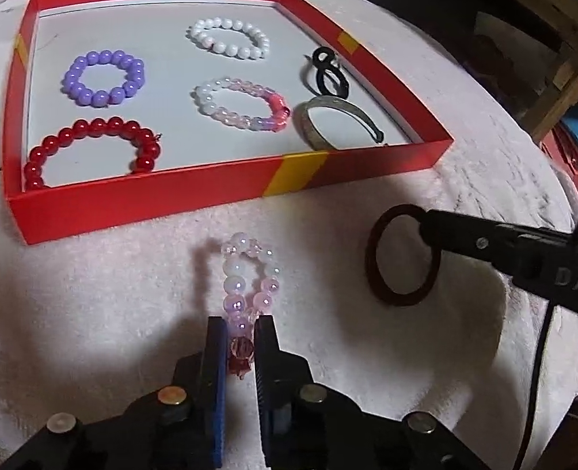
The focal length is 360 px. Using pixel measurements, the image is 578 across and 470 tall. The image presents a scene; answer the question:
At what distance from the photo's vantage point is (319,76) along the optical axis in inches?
9.43

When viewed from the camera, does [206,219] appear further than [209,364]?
Yes

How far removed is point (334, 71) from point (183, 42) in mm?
121

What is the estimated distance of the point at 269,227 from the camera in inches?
6.47

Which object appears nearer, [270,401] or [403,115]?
[270,401]

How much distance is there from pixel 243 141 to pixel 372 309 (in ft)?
0.362

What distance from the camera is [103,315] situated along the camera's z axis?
0.116 meters

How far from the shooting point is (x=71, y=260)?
122mm

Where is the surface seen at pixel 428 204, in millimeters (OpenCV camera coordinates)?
(92, -20, 220)

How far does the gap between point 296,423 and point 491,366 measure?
14.8 cm

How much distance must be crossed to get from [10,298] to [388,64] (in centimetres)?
41.2

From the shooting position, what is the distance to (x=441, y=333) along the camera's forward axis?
165 mm

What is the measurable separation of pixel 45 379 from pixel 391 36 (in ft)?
1.839

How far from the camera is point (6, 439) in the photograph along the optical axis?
75mm

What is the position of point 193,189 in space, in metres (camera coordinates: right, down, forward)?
(-0.039, -0.019, 0.141)

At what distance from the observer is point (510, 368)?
0.170m

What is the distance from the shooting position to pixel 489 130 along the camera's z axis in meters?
0.378

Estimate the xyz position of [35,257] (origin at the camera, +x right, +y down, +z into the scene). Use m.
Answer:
(-0.102, 0.009, 0.116)

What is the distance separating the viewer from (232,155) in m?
0.179

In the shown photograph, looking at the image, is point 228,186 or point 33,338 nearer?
point 33,338

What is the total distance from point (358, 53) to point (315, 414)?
293 mm

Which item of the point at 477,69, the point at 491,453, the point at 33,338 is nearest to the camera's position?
the point at 33,338

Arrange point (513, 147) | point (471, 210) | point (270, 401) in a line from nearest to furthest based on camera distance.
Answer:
point (270, 401) < point (471, 210) < point (513, 147)
